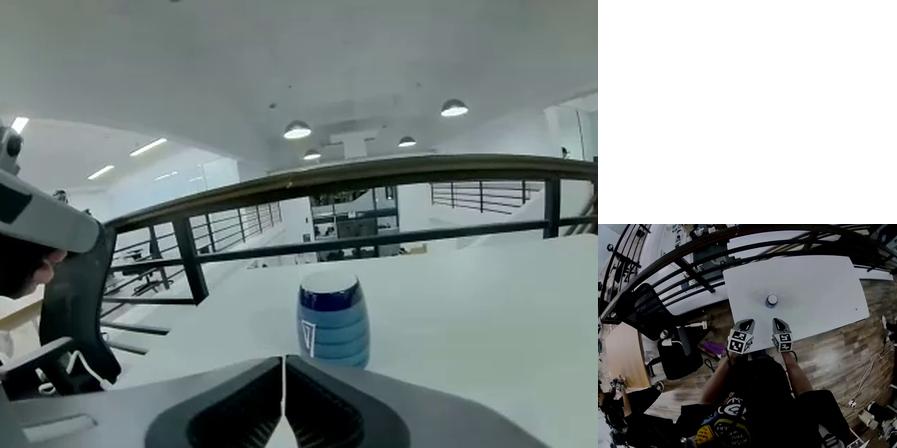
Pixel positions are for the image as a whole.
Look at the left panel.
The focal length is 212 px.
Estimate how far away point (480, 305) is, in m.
0.253
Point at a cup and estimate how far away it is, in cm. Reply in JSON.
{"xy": [334, 312], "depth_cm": 18.0}
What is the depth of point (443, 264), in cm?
41.7
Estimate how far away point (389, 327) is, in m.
0.262
